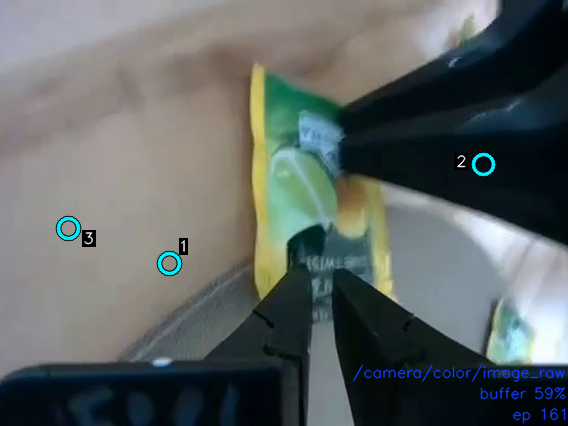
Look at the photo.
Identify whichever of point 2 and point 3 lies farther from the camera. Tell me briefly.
I'd go with point 2.
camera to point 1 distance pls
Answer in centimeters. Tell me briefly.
Around 9.8 cm.
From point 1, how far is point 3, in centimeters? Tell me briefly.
approx 2.5 cm
